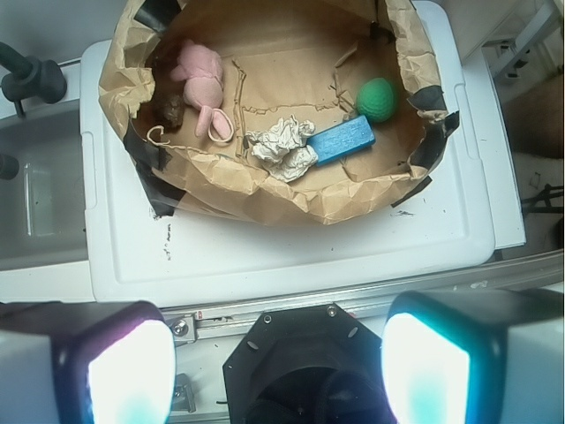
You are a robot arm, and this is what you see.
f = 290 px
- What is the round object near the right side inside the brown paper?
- It is a green ball.
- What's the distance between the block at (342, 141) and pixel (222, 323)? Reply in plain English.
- The Euclidean distance from the block at (342, 141) to pixel (222, 323) measures 20.9 cm.
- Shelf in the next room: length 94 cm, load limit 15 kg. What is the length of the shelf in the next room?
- 94 cm
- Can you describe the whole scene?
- A crumpled brown paper container with black tape on it sits on a white surface, with a pink soft toy, some crumpled foil-like material, a blue block and a green ball inside. A grey basin is on the left. Parts of a gripper with two brightly glowing ends show at the bottom.
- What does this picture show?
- It shows a robot gripper's view of a brown paper enclosure holding a few small objects on a white surface.
